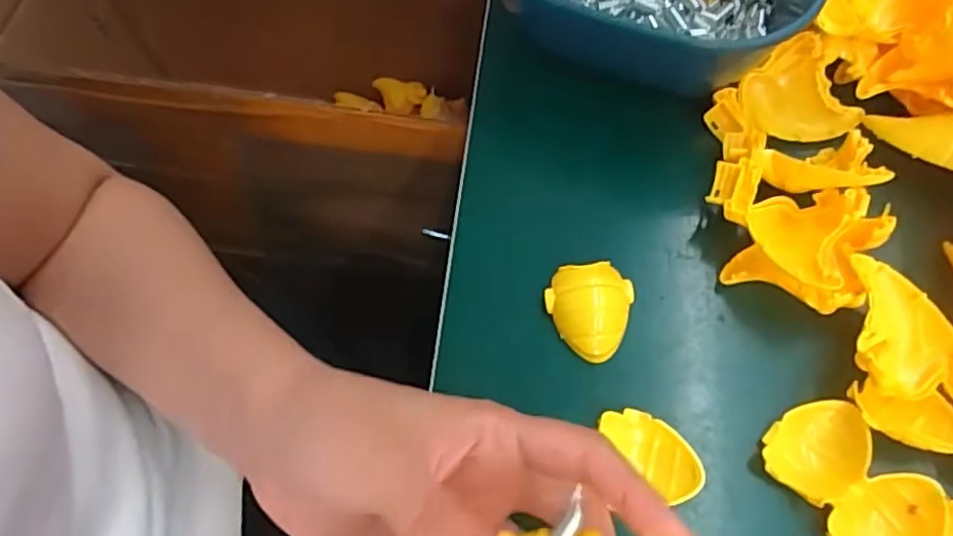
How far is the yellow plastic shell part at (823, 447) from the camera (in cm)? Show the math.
Edges: (761, 452), (872, 452)
Real span ~ 4.5 cm
Apparent span = 872 - 761 = 111 px
Focal length ~ 670 px
Distance = focal length * real span / apparent span = 670 * 4.5 / 111 = 27.2 cm
